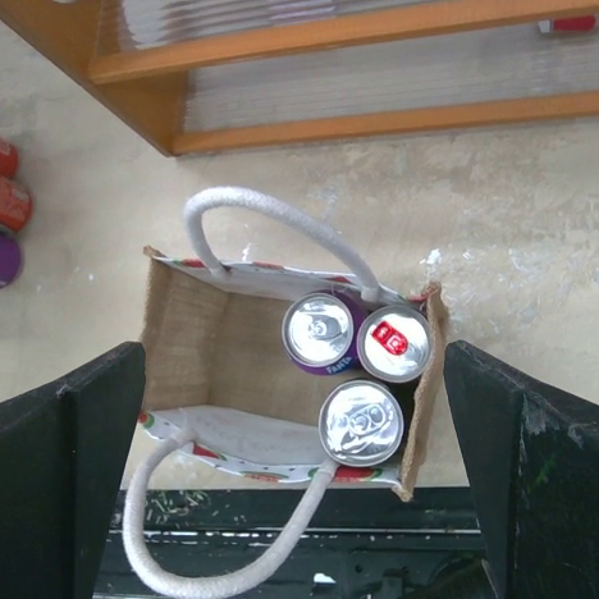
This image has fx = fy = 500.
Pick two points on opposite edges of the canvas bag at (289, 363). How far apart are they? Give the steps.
Real size ≈ 18.1 cm
Endpoints: (272, 572), (302, 213)
Size in pixels = sqrt((302 - 272)^2 + (572 - 213)^2) = 360 px
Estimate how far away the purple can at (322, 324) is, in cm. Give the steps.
Real size ≈ 6.0 cm
Endpoints: (314, 372), (329, 292)
Size in pixels = sqrt((329 - 314)^2 + (372 - 292)^2) = 81 px
Distance = focal length * real size / size in pixels = 500 * 6.0 / 81 = 37.0 cm
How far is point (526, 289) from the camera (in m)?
0.443
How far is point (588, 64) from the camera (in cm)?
45.9
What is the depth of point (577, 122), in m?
0.454
